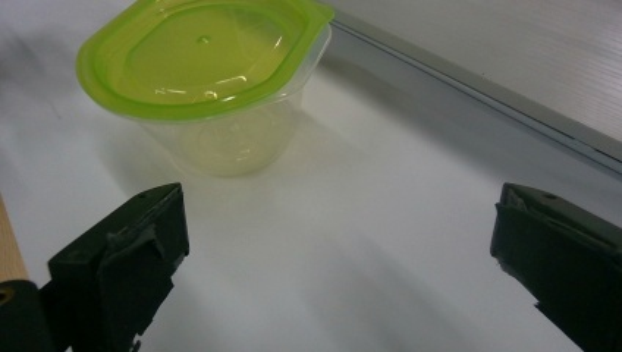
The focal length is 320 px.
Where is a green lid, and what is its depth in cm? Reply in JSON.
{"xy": [188, 59], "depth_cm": 14.7}
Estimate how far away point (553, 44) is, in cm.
19.2
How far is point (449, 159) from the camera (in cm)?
17.1
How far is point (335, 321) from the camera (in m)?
0.130
